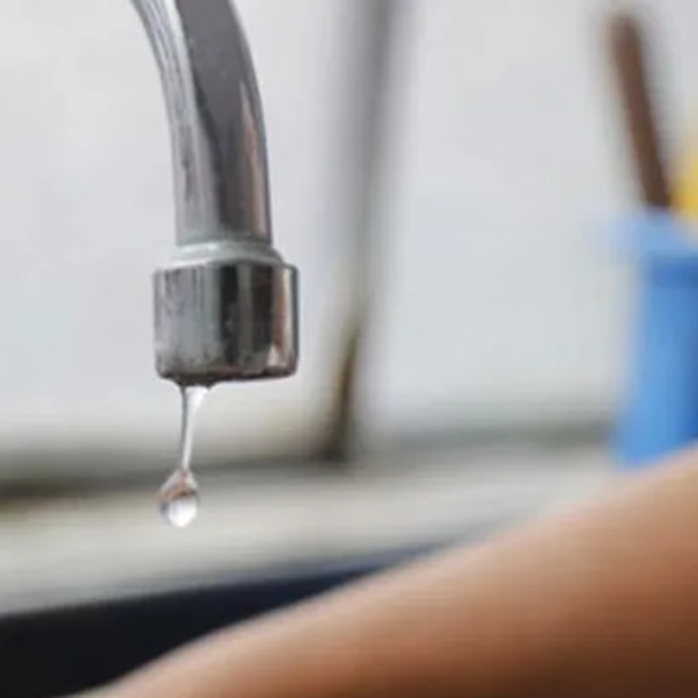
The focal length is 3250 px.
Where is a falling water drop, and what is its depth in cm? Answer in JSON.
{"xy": [183, 472], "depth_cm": 53.4}
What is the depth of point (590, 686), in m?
0.68
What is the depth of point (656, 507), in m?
0.70
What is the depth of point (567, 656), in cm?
68.0
